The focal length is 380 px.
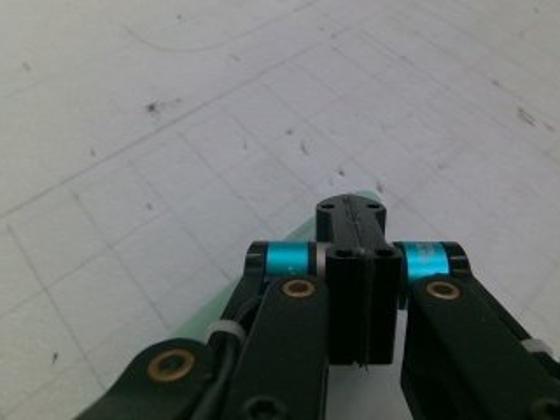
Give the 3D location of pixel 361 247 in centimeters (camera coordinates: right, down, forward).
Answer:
(1.6, 0.8, 7.5)

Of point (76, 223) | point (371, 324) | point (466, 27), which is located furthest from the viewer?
point (466, 27)

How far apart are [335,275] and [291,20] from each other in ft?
0.474

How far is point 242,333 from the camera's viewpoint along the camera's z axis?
0.065 meters

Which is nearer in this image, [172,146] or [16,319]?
[16,319]

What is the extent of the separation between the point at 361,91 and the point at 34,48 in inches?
5.38

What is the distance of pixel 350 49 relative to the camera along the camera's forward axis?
16.5cm

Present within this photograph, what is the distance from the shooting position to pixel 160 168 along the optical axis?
0.434 ft

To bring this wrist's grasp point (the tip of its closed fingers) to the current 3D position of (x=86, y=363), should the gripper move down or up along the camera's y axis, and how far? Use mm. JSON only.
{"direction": "down", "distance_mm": 32}

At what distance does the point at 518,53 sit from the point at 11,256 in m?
0.212

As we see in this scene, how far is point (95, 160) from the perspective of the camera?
0.134 metres

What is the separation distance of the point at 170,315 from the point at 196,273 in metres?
0.013

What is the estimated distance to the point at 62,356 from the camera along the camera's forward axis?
0.333 ft

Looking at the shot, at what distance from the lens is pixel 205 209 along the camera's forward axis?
0.406 ft

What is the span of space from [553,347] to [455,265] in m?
0.054

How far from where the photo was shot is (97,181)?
5.11 inches

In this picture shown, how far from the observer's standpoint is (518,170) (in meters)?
0.131

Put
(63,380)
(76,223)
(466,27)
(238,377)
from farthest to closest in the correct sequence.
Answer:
(466,27)
(76,223)
(63,380)
(238,377)

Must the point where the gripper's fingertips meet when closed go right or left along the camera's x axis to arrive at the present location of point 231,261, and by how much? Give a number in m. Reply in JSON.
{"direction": "left", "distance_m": 0.033}

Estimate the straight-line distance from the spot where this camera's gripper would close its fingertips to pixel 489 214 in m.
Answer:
0.052

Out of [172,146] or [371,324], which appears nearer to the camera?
[371,324]

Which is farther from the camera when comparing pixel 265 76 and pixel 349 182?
pixel 265 76

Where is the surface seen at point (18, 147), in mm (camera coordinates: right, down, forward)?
(-90, -21, 137)

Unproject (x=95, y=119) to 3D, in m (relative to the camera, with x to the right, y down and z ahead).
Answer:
(-0.067, -0.033, 0.144)

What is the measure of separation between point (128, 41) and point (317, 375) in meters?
0.167

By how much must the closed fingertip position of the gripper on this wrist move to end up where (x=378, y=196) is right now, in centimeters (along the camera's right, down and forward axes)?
(1.5, -1.2, 1.3)

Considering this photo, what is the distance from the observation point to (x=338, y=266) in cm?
7.3
